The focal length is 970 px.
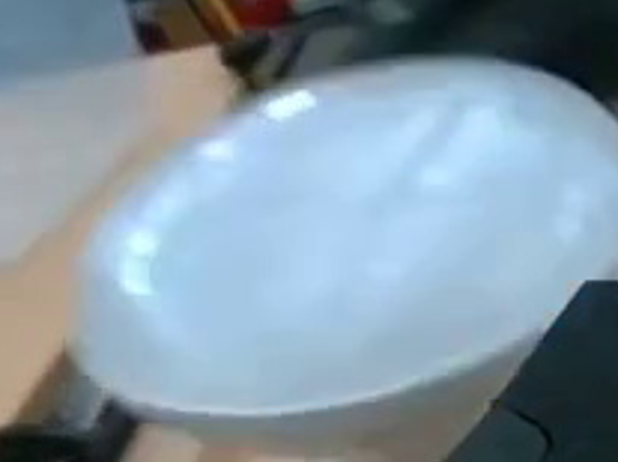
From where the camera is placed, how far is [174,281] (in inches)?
5.97

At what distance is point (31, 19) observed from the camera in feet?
2.877

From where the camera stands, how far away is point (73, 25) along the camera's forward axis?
92.7 cm

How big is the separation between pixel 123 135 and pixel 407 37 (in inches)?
32.35

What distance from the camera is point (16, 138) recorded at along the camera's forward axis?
0.896 metres

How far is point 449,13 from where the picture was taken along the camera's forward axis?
23.0cm

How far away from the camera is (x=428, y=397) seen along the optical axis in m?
0.118

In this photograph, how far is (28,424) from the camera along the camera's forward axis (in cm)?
64.8

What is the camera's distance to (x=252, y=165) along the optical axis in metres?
0.169

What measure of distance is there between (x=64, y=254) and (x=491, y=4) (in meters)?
0.698

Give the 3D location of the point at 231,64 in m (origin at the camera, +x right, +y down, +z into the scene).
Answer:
(-0.081, -0.188, 1.126)

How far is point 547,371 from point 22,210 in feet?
2.853

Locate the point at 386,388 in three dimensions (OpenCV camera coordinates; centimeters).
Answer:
(1.0, 1.9, 11.8)

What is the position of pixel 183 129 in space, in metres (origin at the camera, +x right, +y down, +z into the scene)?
(-0.121, -0.105, 1.043)

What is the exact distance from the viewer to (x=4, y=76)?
34.19 inches
